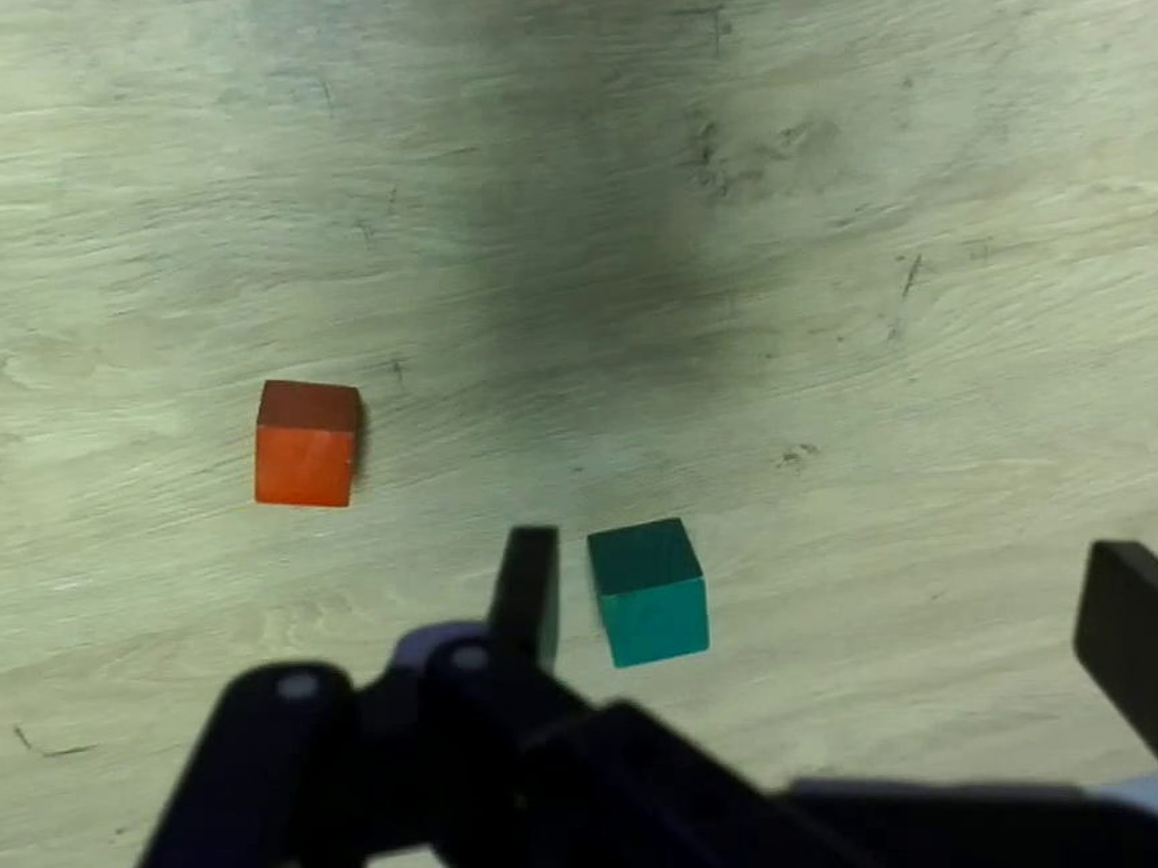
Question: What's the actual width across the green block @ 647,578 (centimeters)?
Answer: 5.2 cm

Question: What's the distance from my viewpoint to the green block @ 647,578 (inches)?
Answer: 18.5 in

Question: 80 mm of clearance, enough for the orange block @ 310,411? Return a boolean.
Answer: true

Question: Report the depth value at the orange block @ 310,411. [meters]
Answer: 0.414 m

